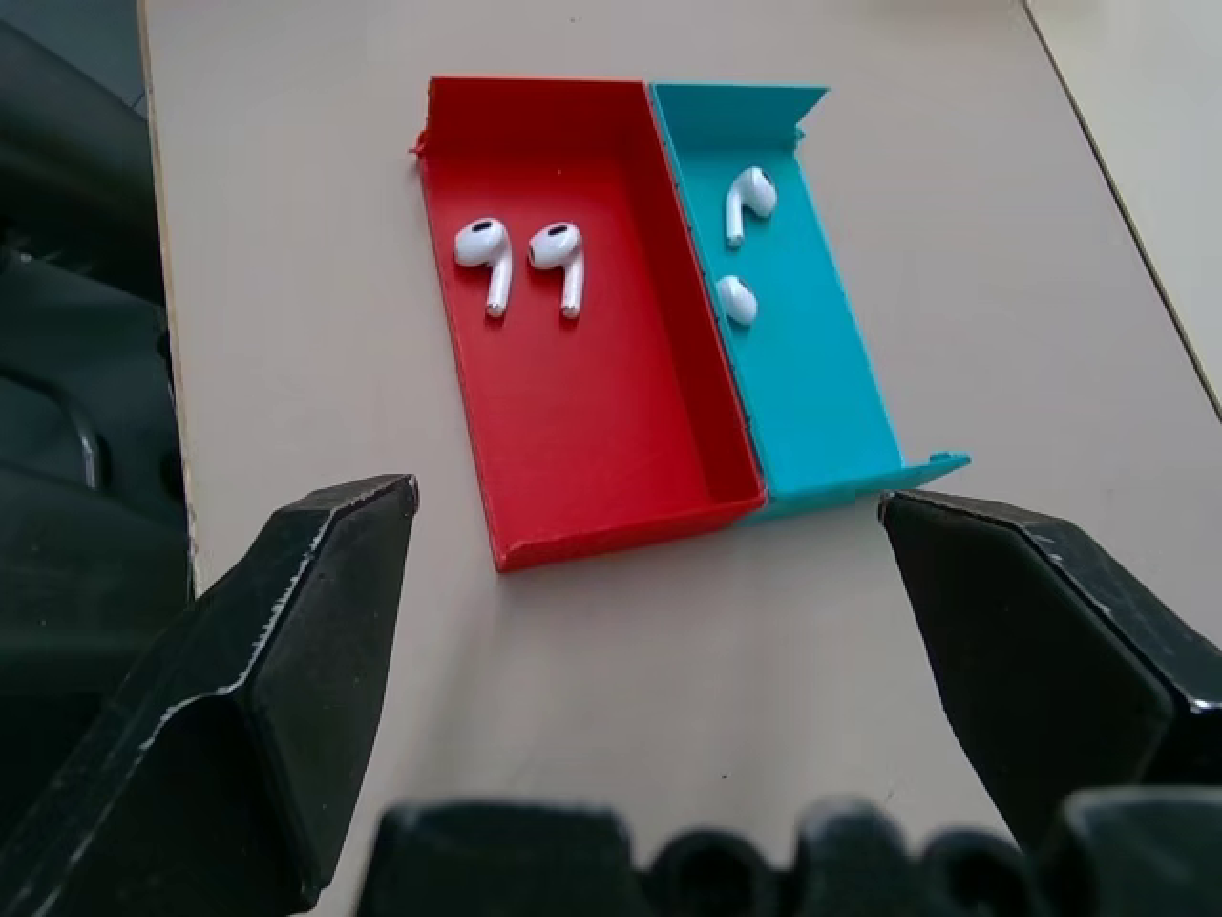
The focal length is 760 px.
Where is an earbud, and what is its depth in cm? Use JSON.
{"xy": [753, 190], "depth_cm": 27.0}
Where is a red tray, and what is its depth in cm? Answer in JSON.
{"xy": [604, 419], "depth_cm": 24.1}
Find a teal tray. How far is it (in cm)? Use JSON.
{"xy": [825, 440], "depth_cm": 25.4}
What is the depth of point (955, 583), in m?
0.085
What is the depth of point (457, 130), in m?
0.243
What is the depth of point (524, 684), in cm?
20.3
